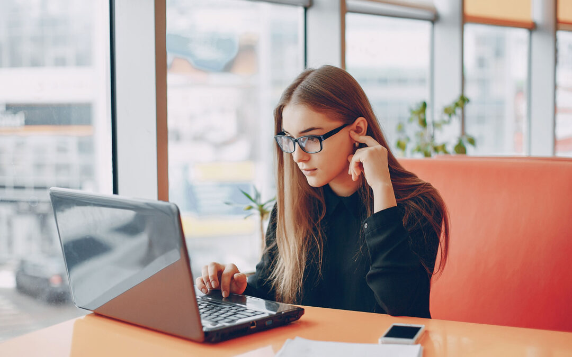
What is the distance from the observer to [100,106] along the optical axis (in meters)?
2.33

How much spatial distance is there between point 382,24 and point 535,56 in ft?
5.80

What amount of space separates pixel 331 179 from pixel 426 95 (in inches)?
114

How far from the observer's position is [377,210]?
1.24m

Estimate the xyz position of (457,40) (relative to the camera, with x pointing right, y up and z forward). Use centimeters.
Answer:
(129, 103, 389)

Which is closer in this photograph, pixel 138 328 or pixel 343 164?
pixel 138 328

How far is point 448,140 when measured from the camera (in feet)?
13.1

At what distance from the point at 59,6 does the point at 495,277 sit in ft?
6.40

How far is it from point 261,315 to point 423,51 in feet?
11.3

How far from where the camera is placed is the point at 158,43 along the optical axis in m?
2.21

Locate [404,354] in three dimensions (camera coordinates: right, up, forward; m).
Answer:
(0.18, -0.27, 0.79)

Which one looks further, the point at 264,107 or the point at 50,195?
the point at 264,107

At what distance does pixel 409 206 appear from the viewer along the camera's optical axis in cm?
137

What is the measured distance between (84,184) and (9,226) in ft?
1.22

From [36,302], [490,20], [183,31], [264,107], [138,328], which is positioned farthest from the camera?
[490,20]

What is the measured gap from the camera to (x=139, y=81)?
7.36 ft

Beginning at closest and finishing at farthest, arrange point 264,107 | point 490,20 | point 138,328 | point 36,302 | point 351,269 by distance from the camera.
point 138,328 < point 351,269 < point 36,302 < point 264,107 < point 490,20

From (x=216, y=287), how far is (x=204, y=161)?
5.97 ft

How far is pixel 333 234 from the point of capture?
4.92ft

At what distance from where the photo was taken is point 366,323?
99 centimetres

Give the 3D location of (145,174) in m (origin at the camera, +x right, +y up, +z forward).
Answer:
(-0.61, 0.02, 2.27)

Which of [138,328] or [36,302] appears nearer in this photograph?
[138,328]

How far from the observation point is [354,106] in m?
1.45
